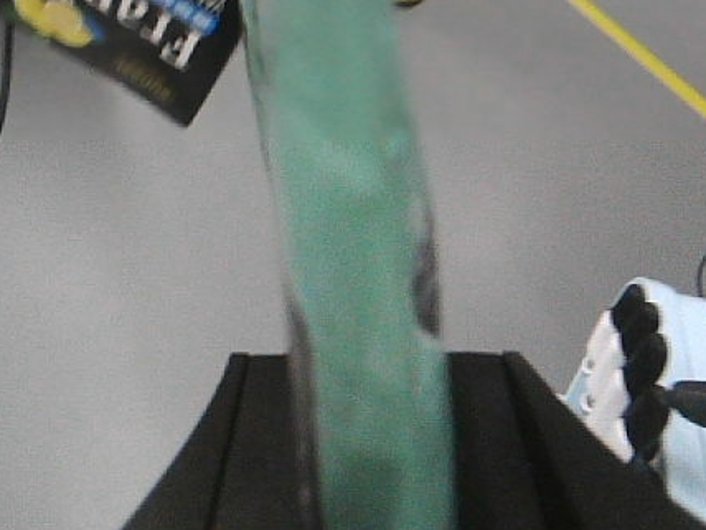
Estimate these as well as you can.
Does the point at <277, 172> or the point at <213, 332> sit farther from the camera?
1. the point at <277, 172>
2. the point at <213, 332>
2. the point at <213, 332>
What's the depth of the point at <60, 448> in this frame?
1. 0.88 m
2. 1.33 m
3. 0.58 m
4. 0.39 m
2. 1.33 m
the depth at the point at <183, 45>?
1. 0.30 m
2. 0.15 m
1. 0.30 m
Which of these two is further from the camera: the point at <446, 448>, the point at <609, 144>?
1. the point at <609, 144>
2. the point at <446, 448>
1. the point at <609, 144>
Give me the depth of the point at <703, 174>.
1. 1.02 m
2. 3.75 m
3. 0.53 m
4. 1.96 m
4. 1.96 m
Between the point at <703, 174> and the point at <213, 332>, what's the distance?
1. 0.63 m
2. 1.24 m
2. 1.24 m
